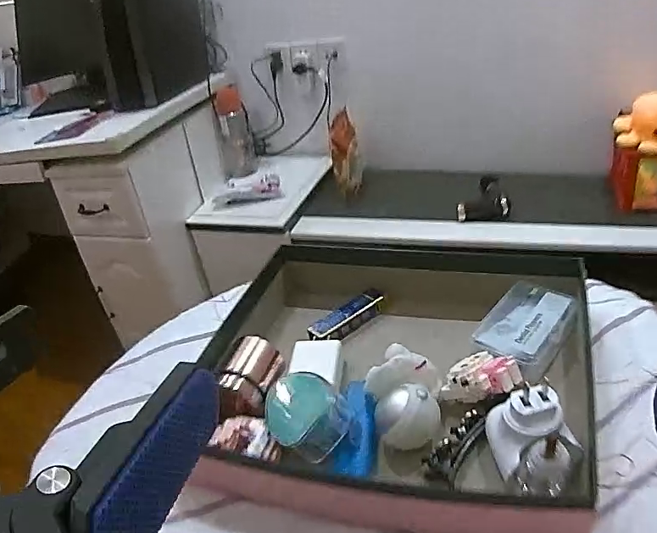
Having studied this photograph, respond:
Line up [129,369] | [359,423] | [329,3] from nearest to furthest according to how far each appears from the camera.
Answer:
[359,423]
[129,369]
[329,3]

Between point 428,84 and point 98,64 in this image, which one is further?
point 98,64

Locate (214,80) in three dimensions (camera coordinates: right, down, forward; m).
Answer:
(-0.347, -0.523, 1.426)

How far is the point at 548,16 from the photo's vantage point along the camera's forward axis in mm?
1122

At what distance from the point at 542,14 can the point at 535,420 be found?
1.180m

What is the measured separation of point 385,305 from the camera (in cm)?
48.1

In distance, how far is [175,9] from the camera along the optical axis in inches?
49.66

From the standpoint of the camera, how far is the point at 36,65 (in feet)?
5.058

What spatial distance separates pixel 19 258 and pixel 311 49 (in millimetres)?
1878

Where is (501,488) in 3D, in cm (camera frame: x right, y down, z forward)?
(10.5, 14.6, 30.3)

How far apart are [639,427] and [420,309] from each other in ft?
0.726

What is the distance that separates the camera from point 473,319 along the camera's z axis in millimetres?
448

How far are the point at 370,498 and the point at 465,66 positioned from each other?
1233mm

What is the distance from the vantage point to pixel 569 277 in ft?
1.345

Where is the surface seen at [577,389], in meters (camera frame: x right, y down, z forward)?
(0.176, 0.093, 0.341)

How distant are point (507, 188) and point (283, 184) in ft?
1.980

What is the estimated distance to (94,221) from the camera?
1.260 metres

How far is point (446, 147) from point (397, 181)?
17.1cm

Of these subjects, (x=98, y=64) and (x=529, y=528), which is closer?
(x=529, y=528)

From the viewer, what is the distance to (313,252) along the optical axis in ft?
1.623

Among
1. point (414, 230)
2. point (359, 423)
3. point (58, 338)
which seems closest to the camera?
point (359, 423)

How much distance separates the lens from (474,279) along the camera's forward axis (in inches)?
17.62

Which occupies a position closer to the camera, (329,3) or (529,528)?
(529,528)
